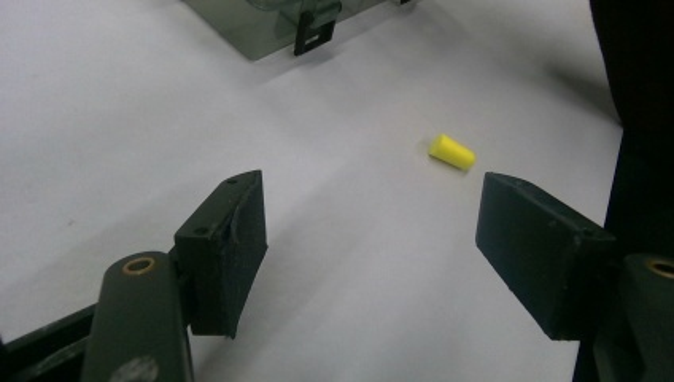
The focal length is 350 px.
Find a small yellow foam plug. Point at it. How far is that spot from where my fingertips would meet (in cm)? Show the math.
Where the fingertips would meet: at (367, 197), depth ≈ 11.2 cm
Small yellow foam plug: at (447, 150), depth ≈ 18.3 cm
Forward = object depth - fingertip depth = 18.3 - 11.2 = 7.1 cm
Right of the fingertips ≈ 4.9 cm
Down from the fingertips ≈ -2.4 cm
Distance = √(forward² + right² + down²) = √(7.1² + 4.9² + (-2.4)²) = 9.0 cm
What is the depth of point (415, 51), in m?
0.237
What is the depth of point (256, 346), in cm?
11.6
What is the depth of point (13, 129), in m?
0.123
